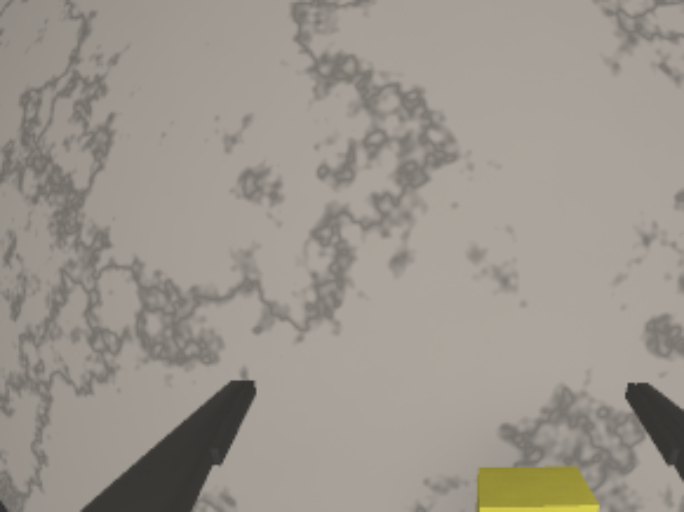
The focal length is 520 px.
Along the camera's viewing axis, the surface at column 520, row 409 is 188 mm out.
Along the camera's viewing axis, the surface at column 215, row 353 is 221 mm out.
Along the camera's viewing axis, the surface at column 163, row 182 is 233 mm out.
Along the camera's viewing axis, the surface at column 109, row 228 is 240 mm out.
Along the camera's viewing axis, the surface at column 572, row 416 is 183 mm out.
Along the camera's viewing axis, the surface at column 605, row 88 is 188 mm out.
